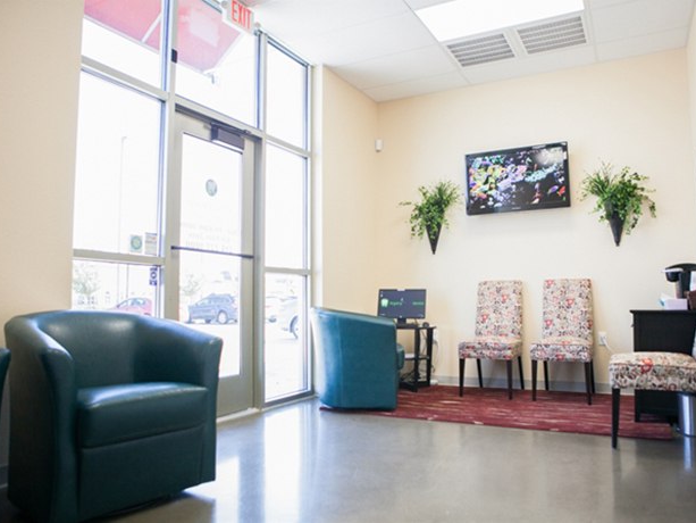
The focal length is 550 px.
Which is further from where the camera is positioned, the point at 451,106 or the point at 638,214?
the point at 451,106

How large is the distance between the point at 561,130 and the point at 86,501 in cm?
493

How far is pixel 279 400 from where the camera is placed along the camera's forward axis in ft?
15.1

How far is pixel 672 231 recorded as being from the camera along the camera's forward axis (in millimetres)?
4781

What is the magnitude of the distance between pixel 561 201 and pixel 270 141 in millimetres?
2750

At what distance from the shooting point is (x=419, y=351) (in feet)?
18.2

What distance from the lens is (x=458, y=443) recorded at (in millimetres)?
3286

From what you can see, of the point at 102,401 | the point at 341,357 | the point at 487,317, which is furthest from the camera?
the point at 487,317

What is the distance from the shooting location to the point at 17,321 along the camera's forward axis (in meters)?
2.37

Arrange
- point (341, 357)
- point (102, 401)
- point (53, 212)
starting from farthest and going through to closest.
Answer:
1. point (341, 357)
2. point (53, 212)
3. point (102, 401)

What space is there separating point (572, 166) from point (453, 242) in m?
1.36

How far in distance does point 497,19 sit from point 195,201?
2784 mm

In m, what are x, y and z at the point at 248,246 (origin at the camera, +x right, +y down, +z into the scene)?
(-0.79, -0.12, 4.42)

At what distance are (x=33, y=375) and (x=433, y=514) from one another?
1645 mm

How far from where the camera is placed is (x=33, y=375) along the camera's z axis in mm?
2143

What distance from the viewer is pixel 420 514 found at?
2.19 m

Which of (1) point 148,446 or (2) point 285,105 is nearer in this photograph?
(1) point 148,446

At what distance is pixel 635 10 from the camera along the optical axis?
13.7 ft

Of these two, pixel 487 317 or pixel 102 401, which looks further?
pixel 487 317

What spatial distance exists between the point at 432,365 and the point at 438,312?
56 centimetres

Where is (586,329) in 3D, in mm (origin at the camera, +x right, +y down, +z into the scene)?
(2119, 600, 4853)

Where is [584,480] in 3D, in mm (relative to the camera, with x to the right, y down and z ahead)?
(1116, 1033, 2581)

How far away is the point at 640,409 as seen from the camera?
3.68m
